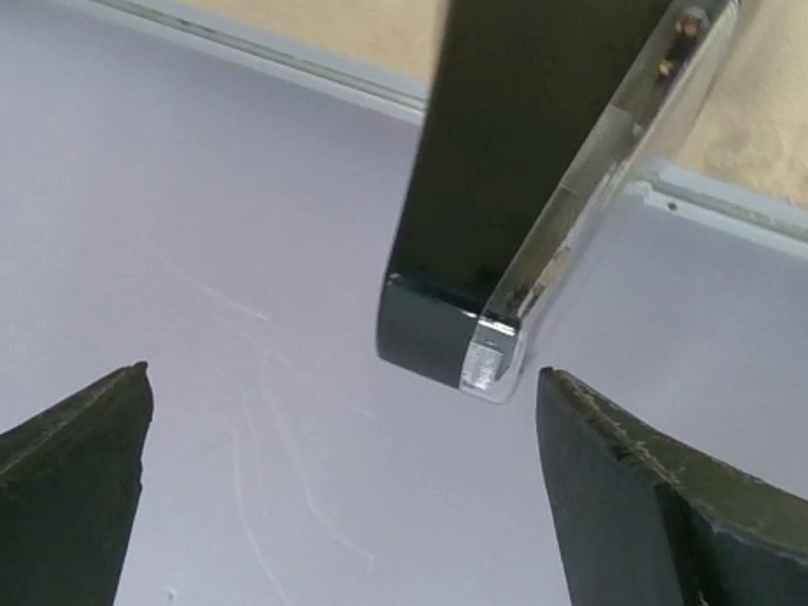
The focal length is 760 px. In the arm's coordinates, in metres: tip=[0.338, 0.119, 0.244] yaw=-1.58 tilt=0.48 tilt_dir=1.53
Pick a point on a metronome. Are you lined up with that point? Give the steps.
Metronome: pixel (558, 132)
Spot straight below the gripper: (500, 142)
Gap right in the image ≈ 0.012 m
Gap up in the image ≈ 0.000 m
Image right, in the arm's axes = (cos(yaw), sin(yaw)) = (cos(-1.58), sin(-1.58)) = (-0.009, -1.000)
Image up, in the arm's axes = (-sin(yaw), cos(yaw)) = (1.000, -0.009)
Move = gap right × image right + gap up × image up = 0.012 × (-0.009, -1.000) + 0.000 × (1.000, -0.009) = (0.000, -0.012) m
Goal = tip + move = (0.338, 0.119) + (0.000, -0.012) = (0.338, 0.107) m
Distance to move = √(0.000² + (-0.012)²) = 0.012 m
Lined up (within 0.02 m)? 0.012 < 0.02, so yes
